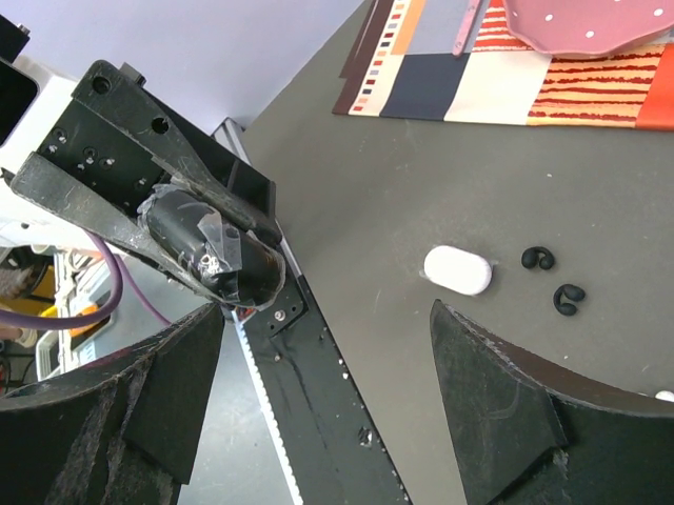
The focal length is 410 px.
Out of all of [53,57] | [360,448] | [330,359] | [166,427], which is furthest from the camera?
[53,57]

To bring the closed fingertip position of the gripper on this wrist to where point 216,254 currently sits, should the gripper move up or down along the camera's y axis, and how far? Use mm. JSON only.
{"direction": "up", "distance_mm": 21}

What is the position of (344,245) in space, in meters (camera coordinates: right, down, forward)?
(0.010, -0.013, 0.510)

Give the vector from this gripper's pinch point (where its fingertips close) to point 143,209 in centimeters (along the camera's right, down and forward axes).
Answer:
(-7.2, -3.8, 1.3)

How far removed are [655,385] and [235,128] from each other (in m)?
0.666

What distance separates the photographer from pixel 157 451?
93 mm

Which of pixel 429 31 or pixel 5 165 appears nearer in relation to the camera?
pixel 5 165

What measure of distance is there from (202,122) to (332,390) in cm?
51.4

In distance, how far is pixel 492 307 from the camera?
1.282ft

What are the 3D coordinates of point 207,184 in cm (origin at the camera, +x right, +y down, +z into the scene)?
(-5.4, -3.0, 17.2)

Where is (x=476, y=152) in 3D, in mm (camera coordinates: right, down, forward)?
(150, -111, 441)

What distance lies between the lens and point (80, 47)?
1.820ft

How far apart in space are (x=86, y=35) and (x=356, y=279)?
0.487m

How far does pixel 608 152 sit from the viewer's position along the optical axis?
368 millimetres

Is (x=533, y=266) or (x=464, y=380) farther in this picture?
(x=533, y=266)

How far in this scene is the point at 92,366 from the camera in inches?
3.49

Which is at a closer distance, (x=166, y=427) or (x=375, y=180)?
(x=166, y=427)

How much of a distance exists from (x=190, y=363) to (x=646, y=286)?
359mm

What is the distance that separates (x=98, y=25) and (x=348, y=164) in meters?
0.382

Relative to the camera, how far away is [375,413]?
16.96 inches

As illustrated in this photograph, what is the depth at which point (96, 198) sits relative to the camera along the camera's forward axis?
186 mm

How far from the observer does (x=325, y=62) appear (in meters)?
0.619

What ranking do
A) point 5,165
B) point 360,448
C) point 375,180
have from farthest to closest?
point 375,180
point 360,448
point 5,165

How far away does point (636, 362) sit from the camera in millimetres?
318

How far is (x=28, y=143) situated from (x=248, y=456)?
0.431 m

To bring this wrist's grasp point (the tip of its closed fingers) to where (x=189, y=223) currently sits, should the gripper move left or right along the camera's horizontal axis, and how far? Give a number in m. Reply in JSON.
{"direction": "left", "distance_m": 0.049}

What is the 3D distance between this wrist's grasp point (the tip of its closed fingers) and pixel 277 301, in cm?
39.7
